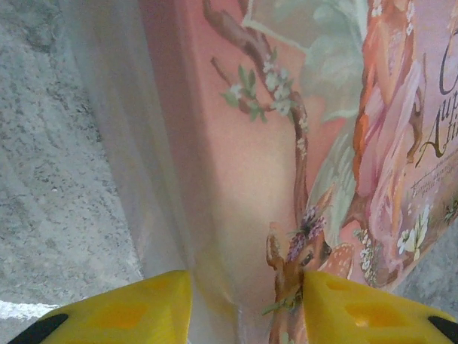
Using the camera on the wrist, should the hand be nudged up or down to point right at the plastic-wrapped cover seen at 336,145? Answer in JSON. Answer: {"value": "up"}
The plastic-wrapped cover seen at 336,145 - right of the hand or not? Answer in JSON. Answer: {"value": true}
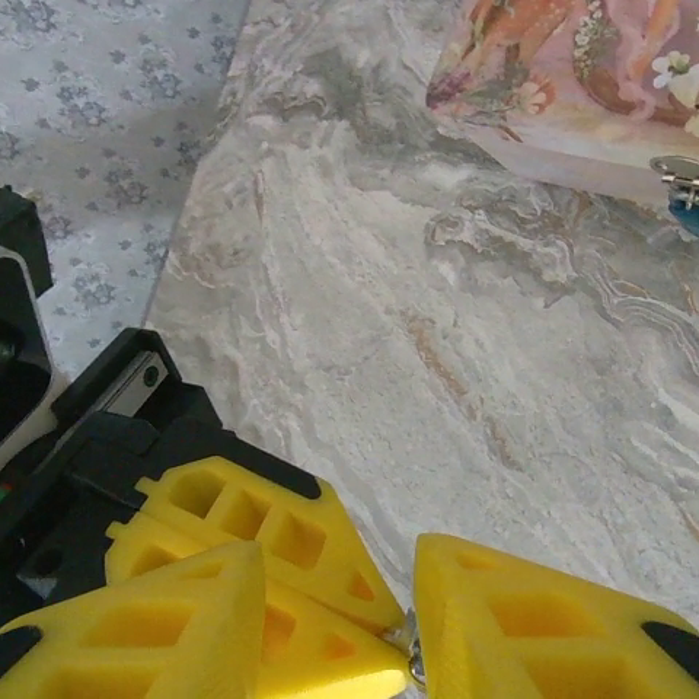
Using the camera on the wrist, should the hand be nudged up or down to point right at the box seen at 565,67? Answer in JSON. Answer: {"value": "up"}
The box seen at 565,67 - right of the hand or not? Answer in JSON. Answer: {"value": true}
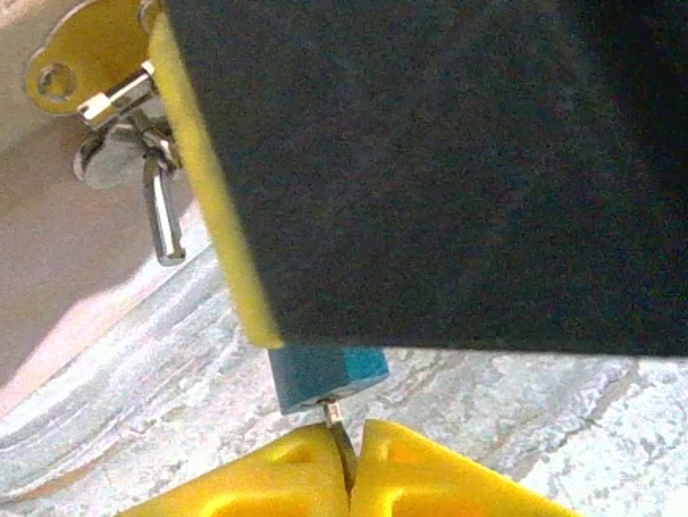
Using the camera on the wrist, should the hand be nudged up or down to point right at the small teal padlock seen at 325,373? Answer in JSON. Answer: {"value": "up"}
The hasp seen at 91,49 - right of the hand or not? Answer in JSON. Answer: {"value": false}
